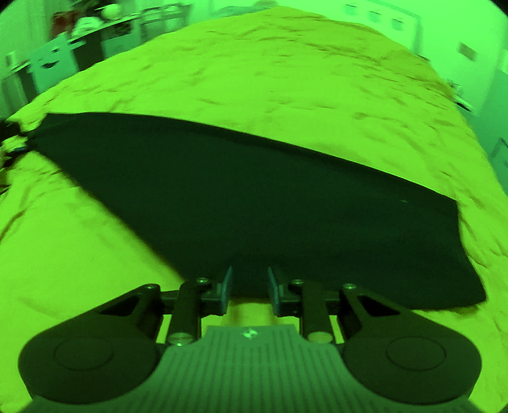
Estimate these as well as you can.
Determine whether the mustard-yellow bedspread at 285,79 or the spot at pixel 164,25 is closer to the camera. the mustard-yellow bedspread at 285,79
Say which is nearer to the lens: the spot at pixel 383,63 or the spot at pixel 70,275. the spot at pixel 70,275
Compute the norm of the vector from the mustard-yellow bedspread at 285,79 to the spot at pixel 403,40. roughly 130.4 centimeters
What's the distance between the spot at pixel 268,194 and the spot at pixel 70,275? roughly 23.5 centimeters
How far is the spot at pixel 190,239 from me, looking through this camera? roughly 22.4 centimeters
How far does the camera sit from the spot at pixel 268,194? roughly 26.5 centimeters
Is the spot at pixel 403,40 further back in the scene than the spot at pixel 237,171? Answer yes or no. yes
